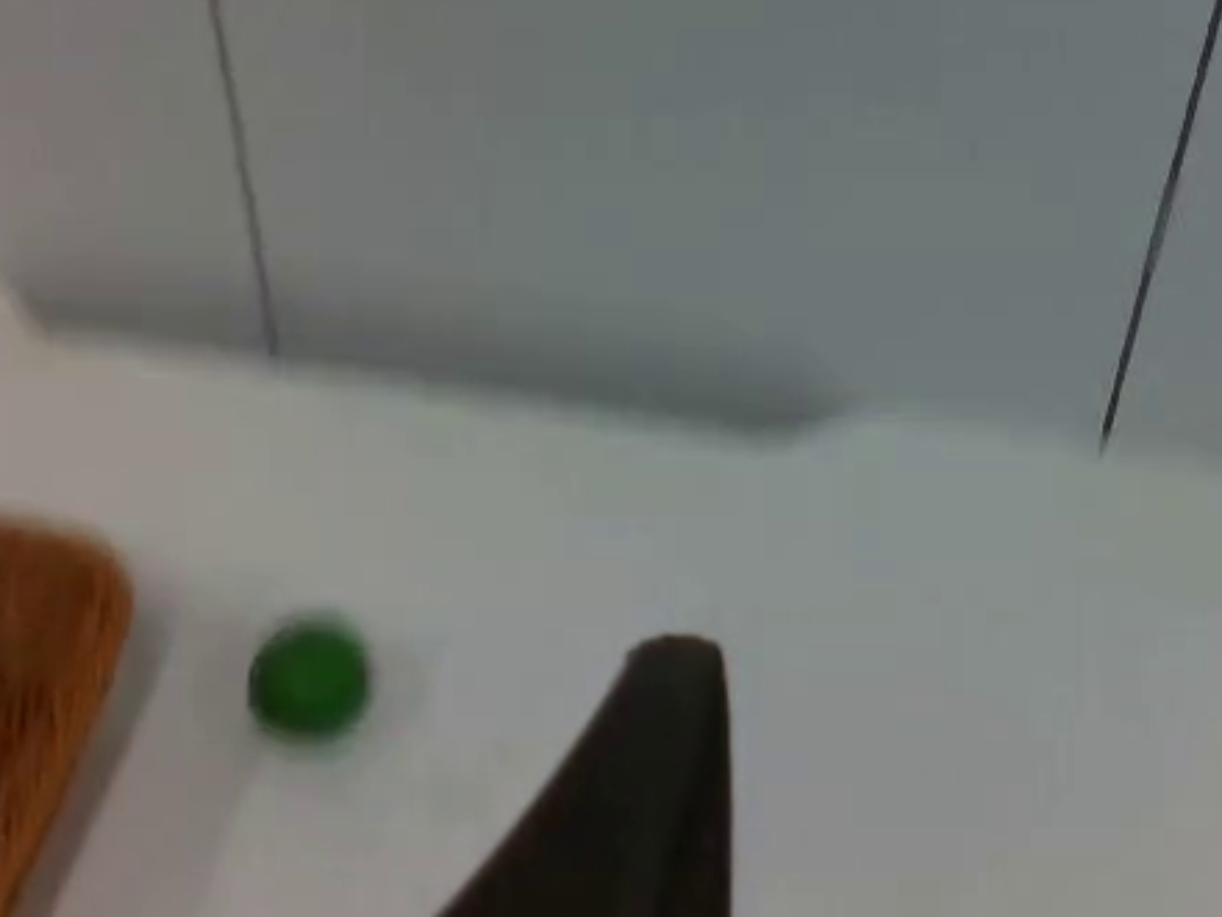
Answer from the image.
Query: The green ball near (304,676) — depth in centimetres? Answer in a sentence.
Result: It's 62.2cm away.
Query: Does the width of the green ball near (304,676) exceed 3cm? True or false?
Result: True.
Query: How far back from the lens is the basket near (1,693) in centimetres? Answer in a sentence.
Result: I'd estimate 63.5cm.
